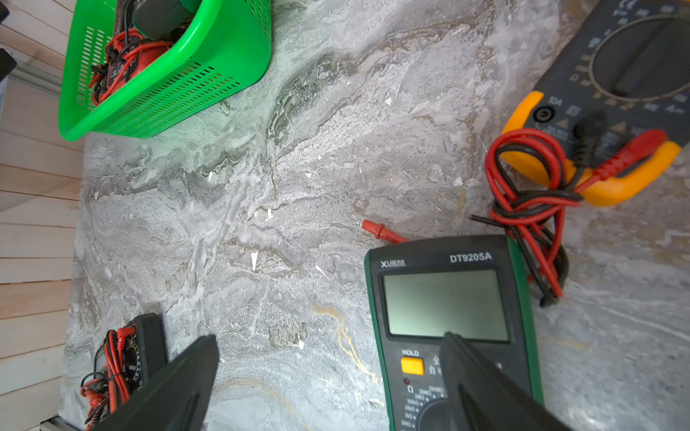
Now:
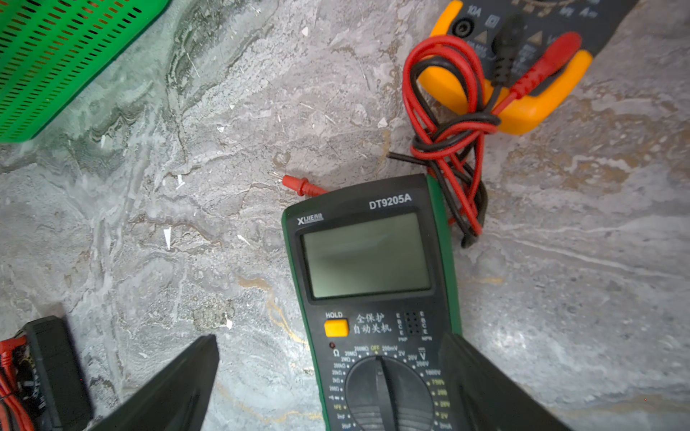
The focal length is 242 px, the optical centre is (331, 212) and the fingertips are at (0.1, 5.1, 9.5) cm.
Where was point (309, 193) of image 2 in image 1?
[386, 237]
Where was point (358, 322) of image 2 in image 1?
[433, 363]
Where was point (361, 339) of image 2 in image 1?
[436, 380]
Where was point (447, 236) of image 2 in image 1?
[527, 295]
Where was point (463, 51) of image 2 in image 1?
[547, 141]
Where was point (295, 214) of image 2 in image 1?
[379, 257]
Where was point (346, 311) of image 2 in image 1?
[422, 351]
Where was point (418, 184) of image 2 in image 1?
[498, 245]
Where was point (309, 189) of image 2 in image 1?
[387, 234]
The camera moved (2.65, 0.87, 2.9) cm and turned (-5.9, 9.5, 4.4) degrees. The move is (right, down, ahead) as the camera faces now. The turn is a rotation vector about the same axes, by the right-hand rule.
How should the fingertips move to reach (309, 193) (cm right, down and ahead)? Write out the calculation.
In image 1: (386, 237)
Lens distortion: small
With the camera's turn undone = (386, 237) rotated by (5.9, -9.5, -4.4) degrees = (346, 209)
Disparity in x = 346 - 309 = 37 px
Pixels from centre = 346 - 331 = 15 px
Depth = (focal length · move right - pixels from centre · move ahead) / disparity = (242 · 2.65 - 15 · 2.9) / 37 = (641.3 - 43.5) / 37 = 597.8 / 37 = 16.2 cm
Right of the camera = (x - centre x) · depth / focal length = (309 - 331) · 16.2 / 242 = -1.5 cm
Down from the camera = (y - centre y) · depth / focal length = (193 - 212) · 16.2 / 242 = -1.3 cm
Offset = (right, down, depth) - fingertips = (-1.5, -1.3, 16.2) - (0.1, 5.1, 9.5) = (-1.6, -6.4, 6.7) cm
Would the fingertips close on that exact spot? no
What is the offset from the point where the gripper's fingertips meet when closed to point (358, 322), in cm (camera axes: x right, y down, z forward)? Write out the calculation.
In image 1: (433, 363)
Lens distortion: small
With the camera's turn undone = (433, 363) rotated by (5.9, -9.5, -4.4) degrees = (393, 318)
Disparity in x = 393 - 358 = 35 px
Pixels from centre = 393 - 331 = 62 px
Depth = (focal length · move right - pixels from centre · move ahead) / disparity = (242 · 2.65 - 62 · 2.9) / 35 = (641.3 - 179.8) / 35 = 461.5 / 35 = 13.2 cm
Right of the camera ≈ 1.5 cm
Down from the camera ≈ 5.6 cm
Offset = (right, down, depth) - fingertips = (1.5, 5.6, 13.2) - (0.1, 5.1, 9.5) = (1.4, 0.5, 3.7) cm
Would the fingertips close on that exact spot? no
